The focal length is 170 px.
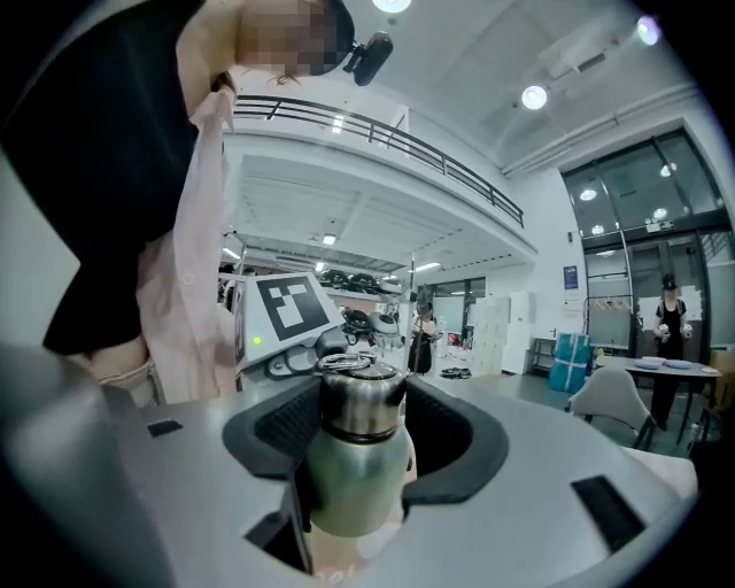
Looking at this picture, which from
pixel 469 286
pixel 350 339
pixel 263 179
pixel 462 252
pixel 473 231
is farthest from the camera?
pixel 469 286

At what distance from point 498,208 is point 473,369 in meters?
3.67

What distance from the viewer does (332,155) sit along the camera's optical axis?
1.63 m

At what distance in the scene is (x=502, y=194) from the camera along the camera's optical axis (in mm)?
2849

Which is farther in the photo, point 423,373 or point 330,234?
point 330,234

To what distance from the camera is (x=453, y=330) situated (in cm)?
501.3

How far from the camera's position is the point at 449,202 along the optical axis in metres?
2.07

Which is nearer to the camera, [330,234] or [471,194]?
[471,194]

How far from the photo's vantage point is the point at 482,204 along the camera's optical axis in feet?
7.13

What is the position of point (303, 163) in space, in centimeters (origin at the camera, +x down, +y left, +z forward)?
(-140.0, 66.0, 157.8)

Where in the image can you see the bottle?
(351,488)

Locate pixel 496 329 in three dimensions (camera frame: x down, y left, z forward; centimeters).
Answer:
(82.7, -294.8, 327.3)

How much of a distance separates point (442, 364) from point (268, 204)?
520.4cm

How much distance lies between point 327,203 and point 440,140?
2715 millimetres

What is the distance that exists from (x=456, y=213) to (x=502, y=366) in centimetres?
323.4

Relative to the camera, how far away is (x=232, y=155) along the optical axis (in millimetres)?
1280

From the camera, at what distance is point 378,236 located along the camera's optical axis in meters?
3.66

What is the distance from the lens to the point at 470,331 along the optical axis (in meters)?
4.51

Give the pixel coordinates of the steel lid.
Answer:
(361, 402)
